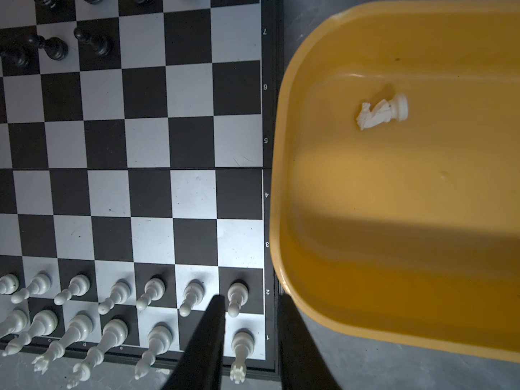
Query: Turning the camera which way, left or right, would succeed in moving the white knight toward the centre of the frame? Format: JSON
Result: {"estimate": "right"}
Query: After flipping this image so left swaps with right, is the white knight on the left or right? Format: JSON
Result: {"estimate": "left"}
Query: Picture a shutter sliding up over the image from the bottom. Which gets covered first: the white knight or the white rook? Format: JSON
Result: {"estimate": "the white rook"}
